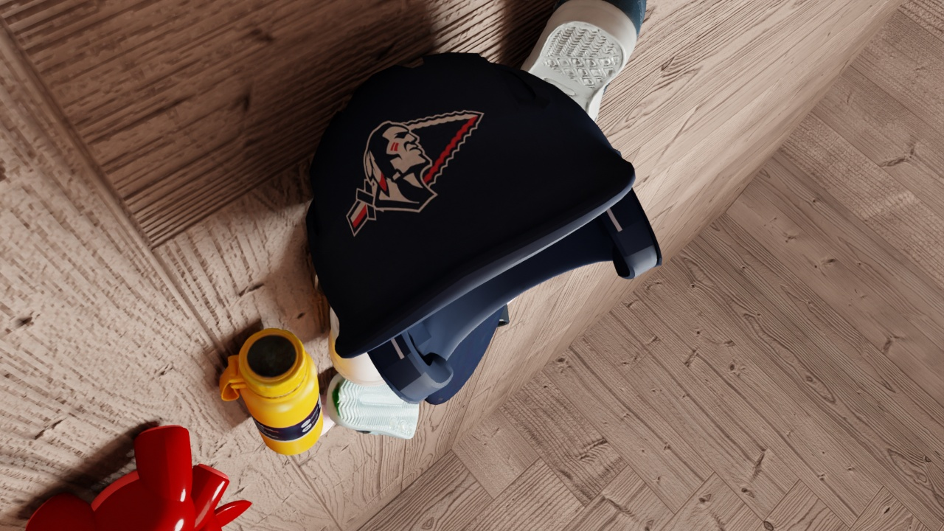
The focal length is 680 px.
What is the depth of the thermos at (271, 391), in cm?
72.1
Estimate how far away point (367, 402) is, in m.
0.947
